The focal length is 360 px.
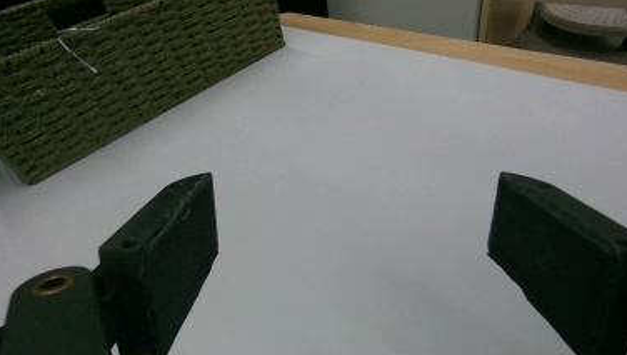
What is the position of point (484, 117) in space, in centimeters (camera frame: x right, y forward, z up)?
(16.2, 33.8, 5.7)

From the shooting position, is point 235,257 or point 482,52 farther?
point 482,52

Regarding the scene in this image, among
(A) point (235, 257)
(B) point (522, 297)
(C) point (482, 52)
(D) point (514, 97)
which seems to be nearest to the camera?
(B) point (522, 297)

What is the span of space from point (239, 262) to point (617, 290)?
232 millimetres

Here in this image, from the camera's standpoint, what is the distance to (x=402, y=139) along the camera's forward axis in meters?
0.336

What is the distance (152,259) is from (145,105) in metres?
0.417

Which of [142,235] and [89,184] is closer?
[142,235]

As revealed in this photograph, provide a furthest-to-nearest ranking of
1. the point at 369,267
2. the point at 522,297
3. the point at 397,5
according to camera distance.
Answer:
the point at 397,5 > the point at 369,267 > the point at 522,297

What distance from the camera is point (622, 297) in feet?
0.210

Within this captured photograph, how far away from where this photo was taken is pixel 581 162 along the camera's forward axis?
0.276 meters

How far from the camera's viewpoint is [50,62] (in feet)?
1.164

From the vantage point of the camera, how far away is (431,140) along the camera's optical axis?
326mm

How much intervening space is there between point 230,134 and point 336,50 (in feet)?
0.689

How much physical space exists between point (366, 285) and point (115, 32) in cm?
36.3

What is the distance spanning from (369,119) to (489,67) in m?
0.161

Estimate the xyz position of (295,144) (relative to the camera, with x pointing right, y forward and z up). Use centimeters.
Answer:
(-1.7, 35.9, 3.3)

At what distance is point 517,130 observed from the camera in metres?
0.315

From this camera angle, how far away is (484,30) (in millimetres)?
1368

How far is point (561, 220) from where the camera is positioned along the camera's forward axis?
7.4cm

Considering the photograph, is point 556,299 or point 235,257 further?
point 235,257

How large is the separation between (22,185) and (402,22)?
59.95 inches

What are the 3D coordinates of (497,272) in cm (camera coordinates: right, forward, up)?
(11.5, 22.3, -5.9)

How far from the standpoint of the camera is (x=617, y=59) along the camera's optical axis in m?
1.401
